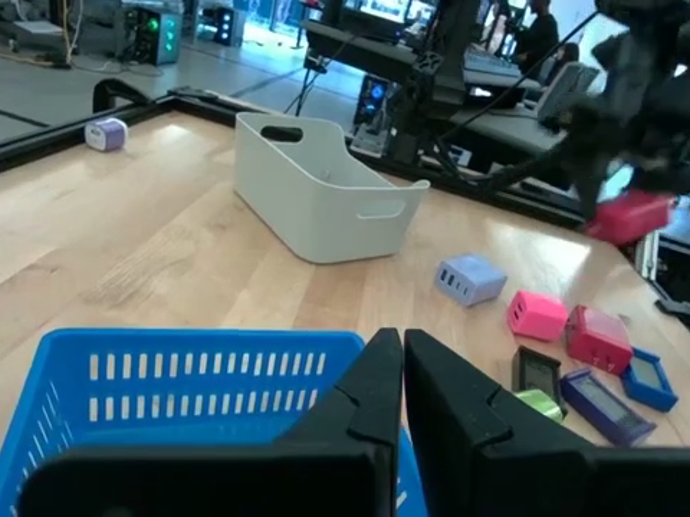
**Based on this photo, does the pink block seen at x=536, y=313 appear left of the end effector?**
No.

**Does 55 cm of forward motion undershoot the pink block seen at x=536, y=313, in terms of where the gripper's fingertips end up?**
No.

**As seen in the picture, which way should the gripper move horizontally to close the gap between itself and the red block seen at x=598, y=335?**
Right.

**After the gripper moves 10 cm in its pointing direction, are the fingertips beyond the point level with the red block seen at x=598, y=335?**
No.

